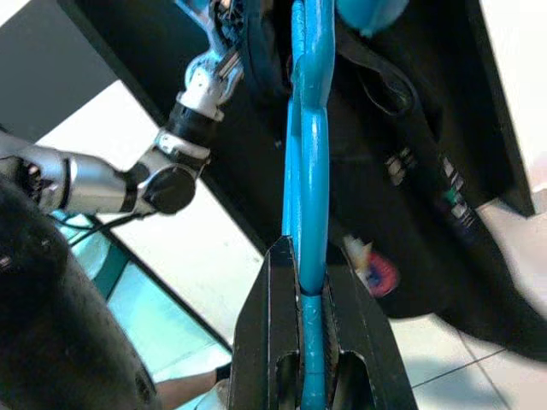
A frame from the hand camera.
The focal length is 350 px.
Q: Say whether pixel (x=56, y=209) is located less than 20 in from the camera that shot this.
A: Yes
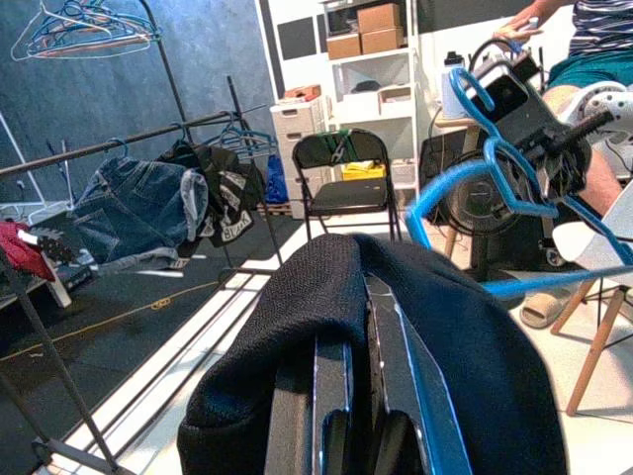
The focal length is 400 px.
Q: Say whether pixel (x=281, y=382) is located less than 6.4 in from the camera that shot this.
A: Yes
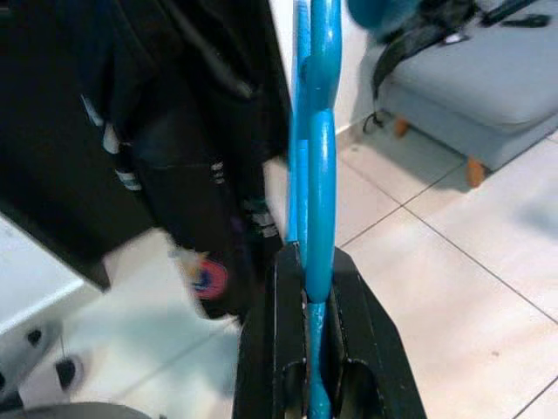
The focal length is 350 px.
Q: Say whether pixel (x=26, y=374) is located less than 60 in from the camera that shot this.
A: Yes
